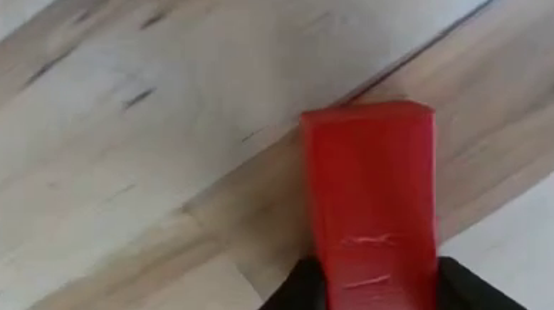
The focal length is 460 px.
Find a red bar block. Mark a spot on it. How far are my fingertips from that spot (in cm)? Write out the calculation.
Where the fingertips would meet: at (376, 278), depth ≈ 10.9 cm
Red bar block: at (370, 140), depth ≈ 8.5 cm
Forward = object depth - fingertip depth = 8.5 - 10.9 = -2.4 cm
Right of the fingertips ≈ -0.3 cm
Down from the fingertips ≈ -3.0 cm
Straight-line distance = √(forward² + right² + down²) = √((-2.4)² + (-0.3)² + (-3.0)²) = 3.9 cm
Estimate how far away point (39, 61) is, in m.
0.082
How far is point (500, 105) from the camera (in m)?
0.098
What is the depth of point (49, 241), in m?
0.094
